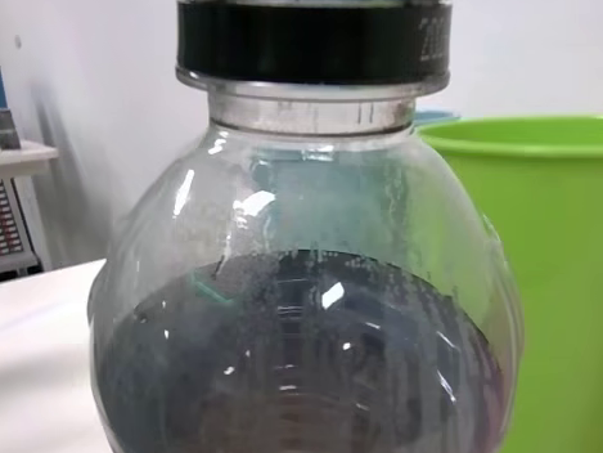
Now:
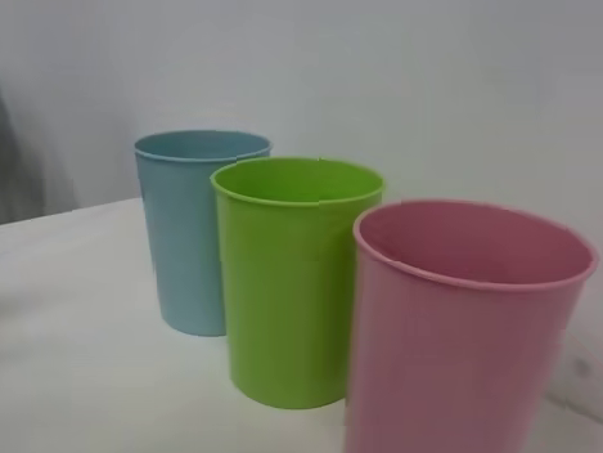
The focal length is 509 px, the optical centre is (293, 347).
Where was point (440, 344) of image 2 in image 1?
out of view
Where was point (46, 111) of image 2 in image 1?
[114, 150]
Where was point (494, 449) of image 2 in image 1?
out of view
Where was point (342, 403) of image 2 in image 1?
out of view
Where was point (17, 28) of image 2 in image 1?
[86, 67]
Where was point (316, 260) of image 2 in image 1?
out of view
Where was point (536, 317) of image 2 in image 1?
out of view
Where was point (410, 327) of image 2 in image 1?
out of view
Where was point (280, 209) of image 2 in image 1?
out of view
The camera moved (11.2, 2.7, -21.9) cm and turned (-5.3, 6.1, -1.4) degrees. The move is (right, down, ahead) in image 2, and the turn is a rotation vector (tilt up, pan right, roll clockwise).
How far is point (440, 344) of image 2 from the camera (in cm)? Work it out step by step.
Match in image 1: out of view, so can't triangulate
Depth by eye ≈ 32.2 cm
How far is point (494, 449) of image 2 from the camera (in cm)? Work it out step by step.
Match in image 1: out of view, so can't triangulate
Depth by eye ≈ 37.3 cm
